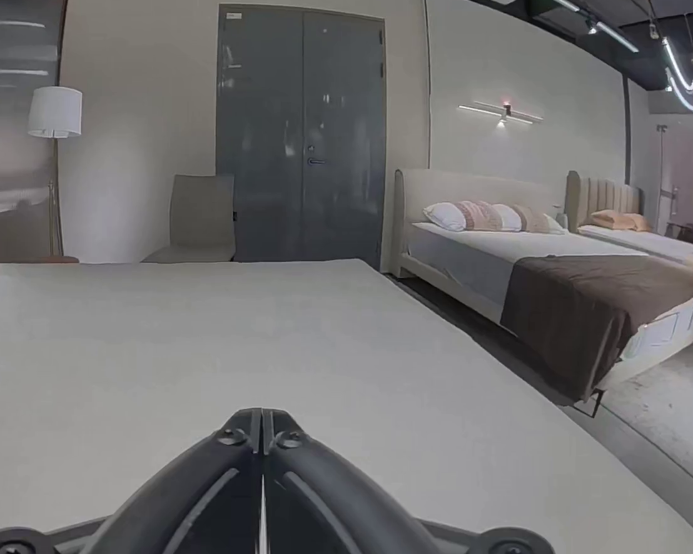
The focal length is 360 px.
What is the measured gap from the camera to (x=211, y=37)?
2.28 meters

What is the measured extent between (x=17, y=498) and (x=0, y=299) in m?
0.81

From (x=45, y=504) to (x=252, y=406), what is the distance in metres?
0.31

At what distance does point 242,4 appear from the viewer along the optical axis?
89.54 inches

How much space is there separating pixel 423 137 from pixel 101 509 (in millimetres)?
3347

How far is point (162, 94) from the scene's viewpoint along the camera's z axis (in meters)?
2.28

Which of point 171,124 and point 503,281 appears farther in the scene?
point 171,124

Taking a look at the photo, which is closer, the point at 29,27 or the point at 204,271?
the point at 204,271

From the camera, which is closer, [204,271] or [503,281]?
[204,271]

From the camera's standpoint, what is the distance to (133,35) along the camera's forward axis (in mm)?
2054

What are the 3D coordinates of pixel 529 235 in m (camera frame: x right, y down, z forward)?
(1.508, -0.313, 2.694)

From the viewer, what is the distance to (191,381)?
0.53 m

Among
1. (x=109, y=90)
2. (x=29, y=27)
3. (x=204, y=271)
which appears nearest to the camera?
(x=204, y=271)

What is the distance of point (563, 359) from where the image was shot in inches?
54.90

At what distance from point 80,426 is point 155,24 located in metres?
3.07

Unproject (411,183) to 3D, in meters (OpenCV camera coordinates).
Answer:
(0.566, -0.777, 2.940)

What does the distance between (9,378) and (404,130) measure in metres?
3.20

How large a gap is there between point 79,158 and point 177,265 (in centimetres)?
195.7

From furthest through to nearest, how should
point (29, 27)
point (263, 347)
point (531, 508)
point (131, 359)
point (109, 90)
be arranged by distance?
point (109, 90)
point (29, 27)
point (263, 347)
point (131, 359)
point (531, 508)

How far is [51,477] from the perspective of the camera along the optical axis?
0.876ft

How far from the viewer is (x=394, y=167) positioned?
307.8cm

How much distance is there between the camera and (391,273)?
3.26 metres

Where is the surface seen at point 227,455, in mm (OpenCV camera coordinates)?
(-29, 47, 81)
